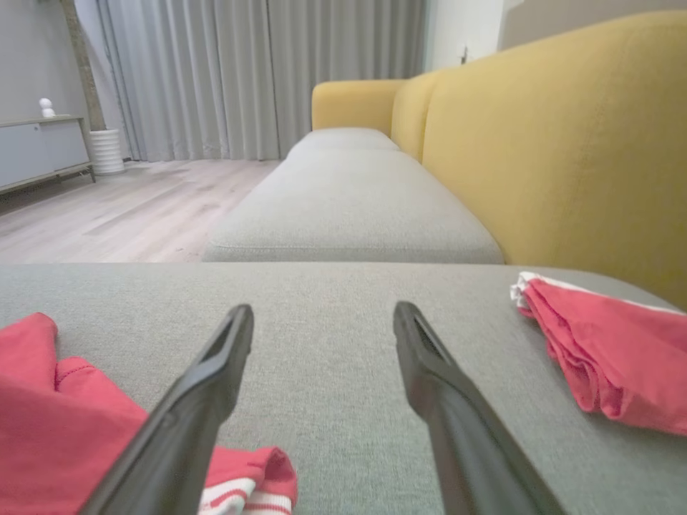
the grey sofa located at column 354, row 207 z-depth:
71 centimetres.
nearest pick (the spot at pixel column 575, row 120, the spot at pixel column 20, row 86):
The spot at pixel column 575, row 120.
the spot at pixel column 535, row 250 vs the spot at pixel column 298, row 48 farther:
The spot at pixel column 298, row 48.
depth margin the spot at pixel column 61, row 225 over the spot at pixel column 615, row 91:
124 centimetres.
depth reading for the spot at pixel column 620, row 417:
20 centimetres.
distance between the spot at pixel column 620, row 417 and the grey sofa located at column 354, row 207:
56 centimetres.
